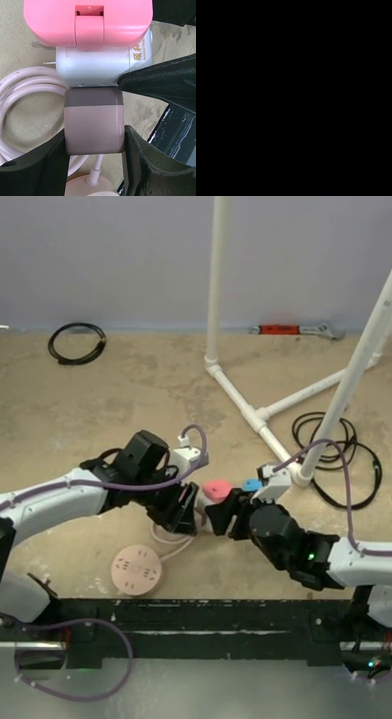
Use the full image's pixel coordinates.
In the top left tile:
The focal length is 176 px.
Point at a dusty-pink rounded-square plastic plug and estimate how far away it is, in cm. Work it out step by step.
Pixel: (94, 118)
Endpoints: (93, 87), (95, 154)
Span in pixels = √((95 - 93)² + (154 - 87)²) = 67 px
Real span ≈ 4.4 cm
Depth = focal length × real span / span in pixels = 176 × 4.4 / 67 = 11.6 cm
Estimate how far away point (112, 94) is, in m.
0.118
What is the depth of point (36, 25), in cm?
8.6
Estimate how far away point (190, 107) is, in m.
0.114
